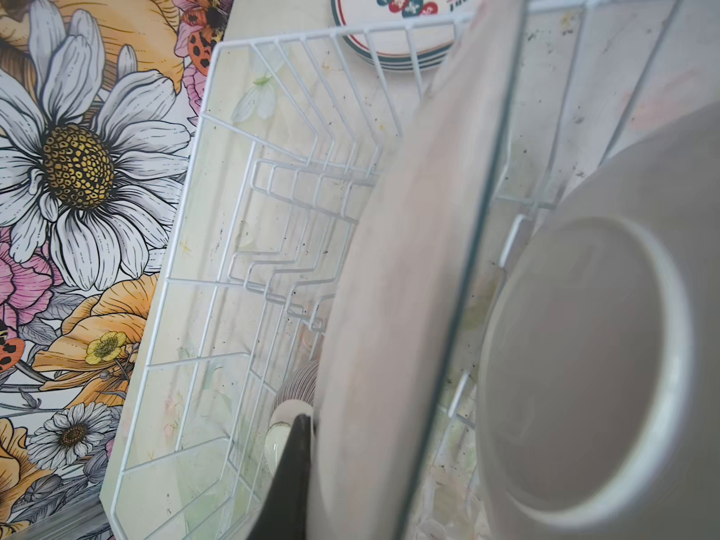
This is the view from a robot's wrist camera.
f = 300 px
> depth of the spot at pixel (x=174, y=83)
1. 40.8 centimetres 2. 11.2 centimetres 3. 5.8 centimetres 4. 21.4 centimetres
1. 40.8 centimetres
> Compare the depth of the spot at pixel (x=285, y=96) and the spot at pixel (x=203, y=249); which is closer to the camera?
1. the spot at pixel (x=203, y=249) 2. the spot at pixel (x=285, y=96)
2. the spot at pixel (x=285, y=96)
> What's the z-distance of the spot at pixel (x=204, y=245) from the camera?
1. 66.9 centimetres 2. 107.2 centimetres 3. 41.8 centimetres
3. 41.8 centimetres
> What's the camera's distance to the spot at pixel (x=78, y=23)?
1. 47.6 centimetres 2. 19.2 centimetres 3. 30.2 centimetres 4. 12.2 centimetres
3. 30.2 centimetres
